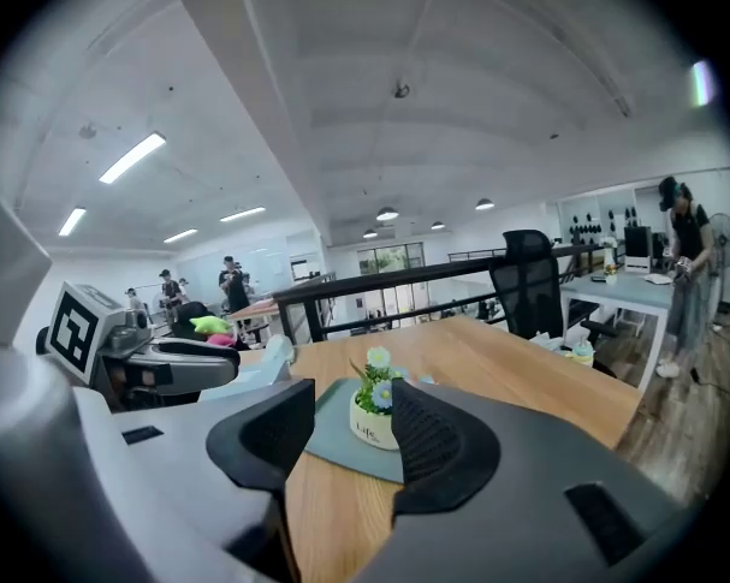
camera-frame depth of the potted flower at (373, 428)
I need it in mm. 265 mm
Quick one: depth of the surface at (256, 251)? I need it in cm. 490.1 cm
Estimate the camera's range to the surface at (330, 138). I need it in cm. 280.5 cm
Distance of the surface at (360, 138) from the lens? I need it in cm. 296.2 cm
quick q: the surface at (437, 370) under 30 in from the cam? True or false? True
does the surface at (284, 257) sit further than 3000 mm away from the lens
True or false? True
